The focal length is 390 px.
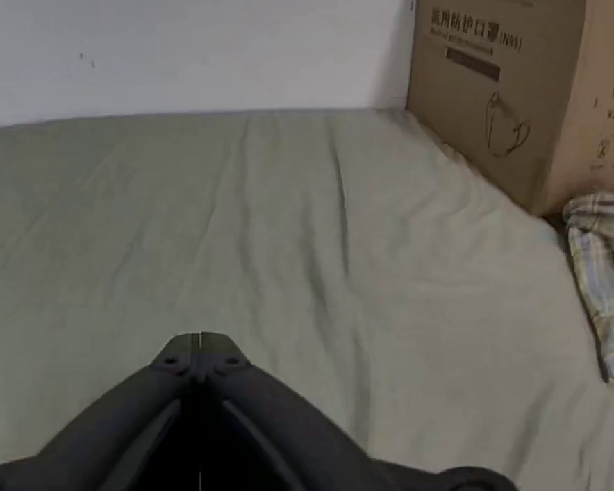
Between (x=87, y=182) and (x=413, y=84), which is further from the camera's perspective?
(x=413, y=84)

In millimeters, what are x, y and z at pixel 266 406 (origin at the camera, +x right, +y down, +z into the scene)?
(-7, 35, 82)

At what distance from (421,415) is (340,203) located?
0.380m

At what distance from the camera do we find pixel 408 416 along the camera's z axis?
0.368 m

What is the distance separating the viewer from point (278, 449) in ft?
0.233

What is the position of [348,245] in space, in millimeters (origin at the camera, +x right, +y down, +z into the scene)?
(60, 1, 574)

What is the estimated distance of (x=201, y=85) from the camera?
96.8 centimetres

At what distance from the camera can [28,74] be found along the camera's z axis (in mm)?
807

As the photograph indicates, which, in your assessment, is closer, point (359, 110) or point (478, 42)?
point (478, 42)

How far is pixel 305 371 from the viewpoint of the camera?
0.398m

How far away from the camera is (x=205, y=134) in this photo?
85.7cm

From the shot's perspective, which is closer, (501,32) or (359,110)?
(501,32)

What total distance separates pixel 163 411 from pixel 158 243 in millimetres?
487

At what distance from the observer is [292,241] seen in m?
0.569

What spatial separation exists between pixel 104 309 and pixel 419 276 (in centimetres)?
40.6

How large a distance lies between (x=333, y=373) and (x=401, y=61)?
38.64 inches

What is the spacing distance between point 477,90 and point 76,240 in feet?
2.825

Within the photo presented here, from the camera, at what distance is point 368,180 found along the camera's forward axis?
2.414 feet

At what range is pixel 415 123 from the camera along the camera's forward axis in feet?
3.401

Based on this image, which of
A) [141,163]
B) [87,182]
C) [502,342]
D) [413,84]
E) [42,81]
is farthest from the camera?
[413,84]

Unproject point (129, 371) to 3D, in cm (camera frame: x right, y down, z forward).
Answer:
(-17.1, 13.4, 36.2)

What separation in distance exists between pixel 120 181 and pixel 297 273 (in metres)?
0.384

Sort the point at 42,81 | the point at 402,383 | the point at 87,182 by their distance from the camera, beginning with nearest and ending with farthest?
the point at 402,383 → the point at 87,182 → the point at 42,81
